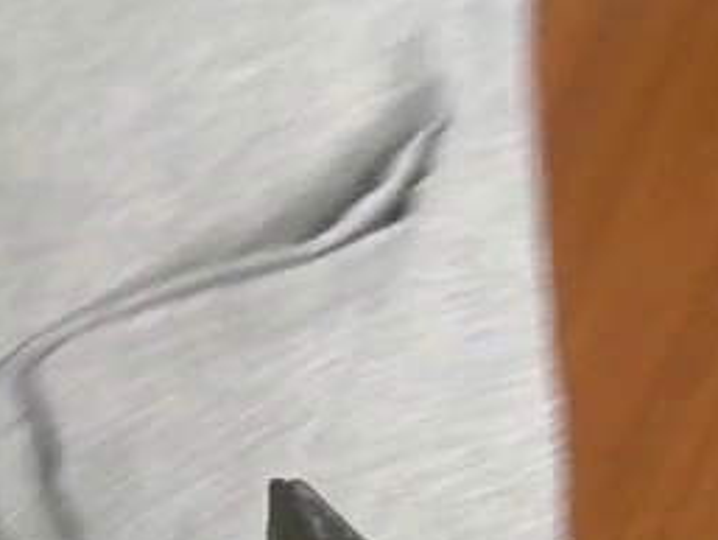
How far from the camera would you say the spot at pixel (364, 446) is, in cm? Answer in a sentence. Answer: I'd estimate 26.8 cm.
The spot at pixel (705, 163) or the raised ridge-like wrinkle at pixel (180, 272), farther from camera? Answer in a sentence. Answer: The spot at pixel (705, 163) is more distant.
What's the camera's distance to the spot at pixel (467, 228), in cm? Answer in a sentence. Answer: It's roughly 28.5 cm from the lens.
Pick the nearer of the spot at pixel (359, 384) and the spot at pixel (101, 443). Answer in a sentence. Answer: It looks like the spot at pixel (101, 443) is nearer.
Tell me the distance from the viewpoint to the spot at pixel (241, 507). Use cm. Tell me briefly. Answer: About 24.7 cm.
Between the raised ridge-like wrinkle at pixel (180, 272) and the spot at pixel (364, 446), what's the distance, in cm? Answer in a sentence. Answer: That's roughly 6.6 cm.
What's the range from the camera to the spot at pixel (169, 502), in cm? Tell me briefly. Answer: Somewhere near 23.6 cm.
